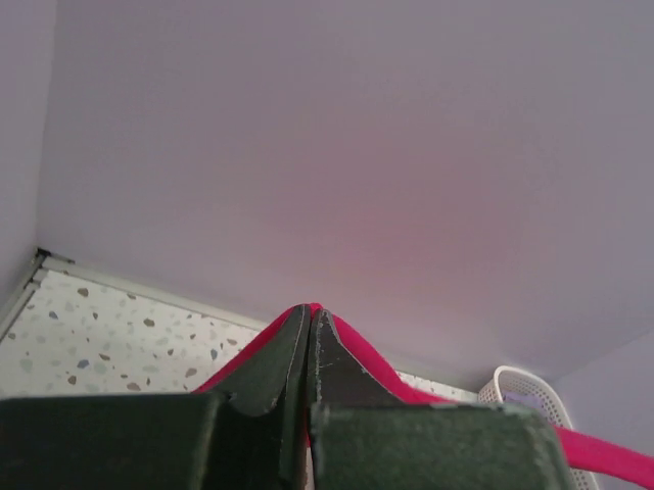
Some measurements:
Q: The spot at (216, 18) closer than 30 centimeters to the lens? (Y/N)
A: N
Q: The spot at (598, 285) closer than 98 centimeters to the lens? (Y/N)
A: Y
Q: The spot at (263, 115) closer than 24 centimeters to the lens? (Y/N)
A: N
Q: The spot at (160, 167) closer than 120 centimeters to the lens? (Y/N)
A: Y
